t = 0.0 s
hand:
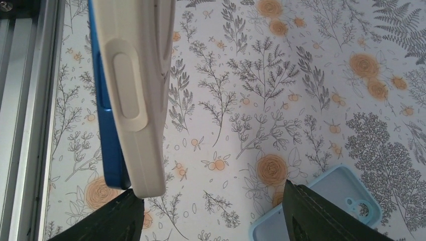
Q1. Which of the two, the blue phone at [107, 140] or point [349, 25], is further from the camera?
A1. point [349, 25]

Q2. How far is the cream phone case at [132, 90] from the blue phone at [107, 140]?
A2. 0.03 m

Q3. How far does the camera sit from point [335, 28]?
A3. 0.34 m

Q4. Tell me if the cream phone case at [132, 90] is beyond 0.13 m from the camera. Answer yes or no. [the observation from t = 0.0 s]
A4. no

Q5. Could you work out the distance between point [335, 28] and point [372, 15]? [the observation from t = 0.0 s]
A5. 0.08 m

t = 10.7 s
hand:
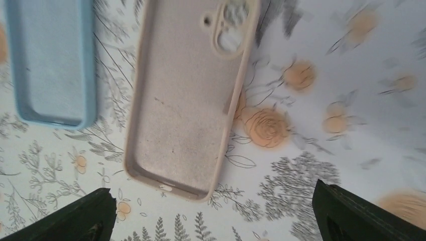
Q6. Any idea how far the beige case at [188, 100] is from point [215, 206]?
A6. 0.09 m

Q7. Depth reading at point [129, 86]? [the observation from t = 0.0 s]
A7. 0.06 m

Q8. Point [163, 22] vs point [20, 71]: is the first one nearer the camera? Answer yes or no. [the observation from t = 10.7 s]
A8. yes

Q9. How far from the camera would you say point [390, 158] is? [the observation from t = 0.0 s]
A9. 0.28 m

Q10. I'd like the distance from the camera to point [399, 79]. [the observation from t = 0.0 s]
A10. 0.32 m

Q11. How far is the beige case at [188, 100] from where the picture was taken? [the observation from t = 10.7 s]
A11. 0.16 m

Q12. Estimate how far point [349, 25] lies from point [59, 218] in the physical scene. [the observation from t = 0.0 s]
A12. 0.49 m

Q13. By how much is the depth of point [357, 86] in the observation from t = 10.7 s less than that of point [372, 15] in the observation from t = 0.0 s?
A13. 0.23 m

